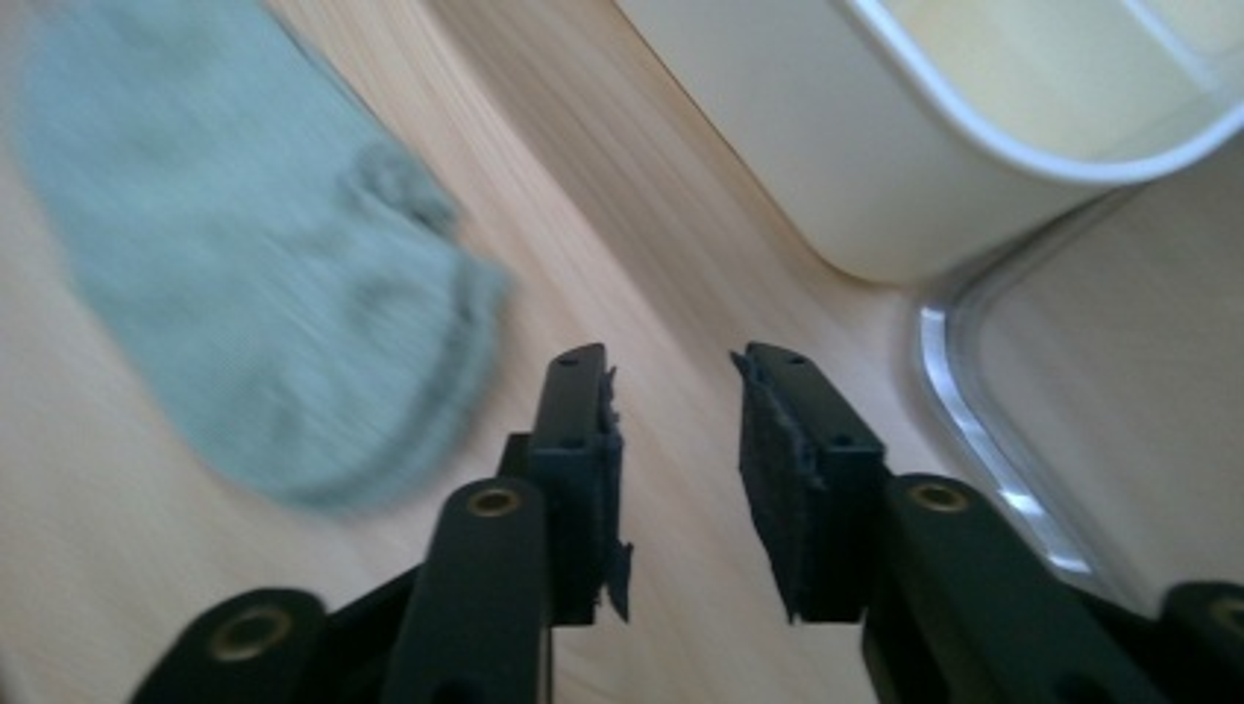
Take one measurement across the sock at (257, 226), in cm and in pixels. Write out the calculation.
Physical size ≈ 8.7 cm
Opposite edges: (113, 332), (388, 132)
Size in pixels = √((388 - 113)² + (332 - 132)²) = 340 px
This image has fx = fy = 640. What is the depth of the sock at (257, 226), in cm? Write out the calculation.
Depth = focal length · physical size / size in pixels = 640 · 8.7 / 340 = 16.4 cm
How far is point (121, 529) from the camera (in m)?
0.15
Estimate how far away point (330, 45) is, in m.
0.17
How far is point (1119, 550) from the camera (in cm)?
15.5
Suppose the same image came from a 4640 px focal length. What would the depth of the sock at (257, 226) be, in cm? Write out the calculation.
Depth = focal length · physical size / size in pixels = 4640 · 8.7 / 340 = 118.7 cm
